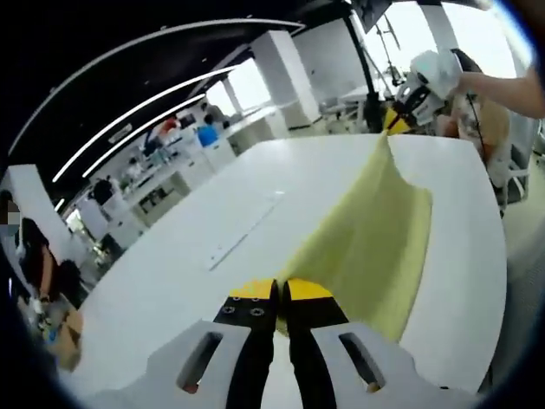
Which sits in front relative to the camera, the spot at pixel 131,172 or the spot at pixel 306,131? The spot at pixel 306,131.
Can you tell me which is farther away, the spot at pixel 141,101 or the spot at pixel 421,277? The spot at pixel 141,101.
For the spot at pixel 357,104 and the spot at pixel 256,232, whose distance to the camera is larger? The spot at pixel 357,104.
i need the depth for the spot at pixel 425,238
Roughly is fine. 0.2 meters.
If you stretched a string from the spot at pixel 306,131 straight to the spot at pixel 421,277, how long would it be? Roughly is fine. 3.8 meters.
What's the 3D distance the spot at pixel 141,101 to the spot at pixel 425,238? Roughly is fine. 5.6 meters.
